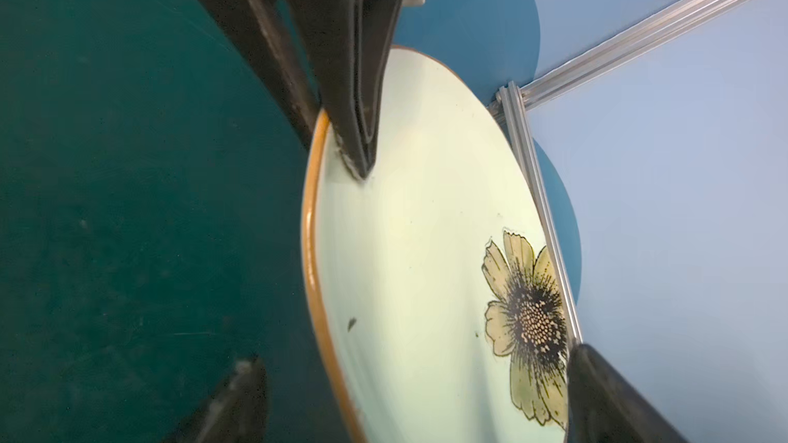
**How far do the fingertips need to slide left or right to match up with the cream flower plate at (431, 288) (cm)? Leave out the unit. Positive means right.**
+1.2

